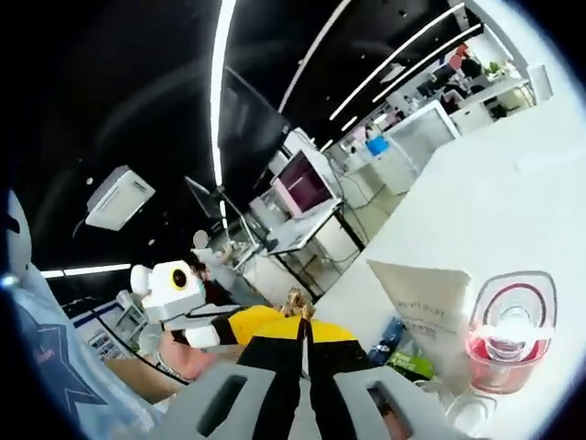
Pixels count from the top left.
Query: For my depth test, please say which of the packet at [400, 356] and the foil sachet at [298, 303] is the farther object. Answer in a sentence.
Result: My answer is the packet.
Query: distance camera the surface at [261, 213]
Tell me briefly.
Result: 197.5 inches or so.
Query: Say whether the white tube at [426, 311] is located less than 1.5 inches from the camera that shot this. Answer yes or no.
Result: No.
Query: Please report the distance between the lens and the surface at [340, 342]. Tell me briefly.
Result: 3.0 inches, roughly.
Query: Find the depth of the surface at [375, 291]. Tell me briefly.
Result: Around 14.0 inches.
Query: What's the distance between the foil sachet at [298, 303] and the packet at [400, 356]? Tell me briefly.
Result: Roughly 6.7 inches in a straight line.
